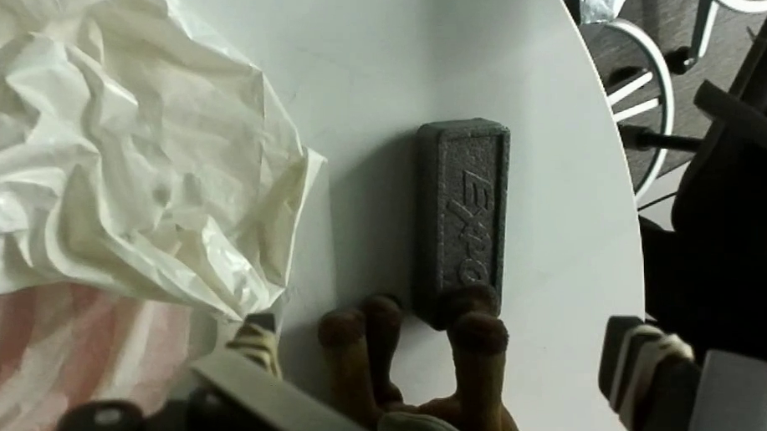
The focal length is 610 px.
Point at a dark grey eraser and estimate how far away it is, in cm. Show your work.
Pixel: (467, 205)
Edges: (414, 222), (505, 225)
Apparent size = √((505 − 414)² + (225 − 222)²) = 91 px
Physical size ≈ 5.5 cm
Depth = focal length × physical size / apparent size = 610 × 5.5 / 91 = 36.9 cm
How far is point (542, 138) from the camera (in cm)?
40.4
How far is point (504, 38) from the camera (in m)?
0.38
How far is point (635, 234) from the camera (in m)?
0.45
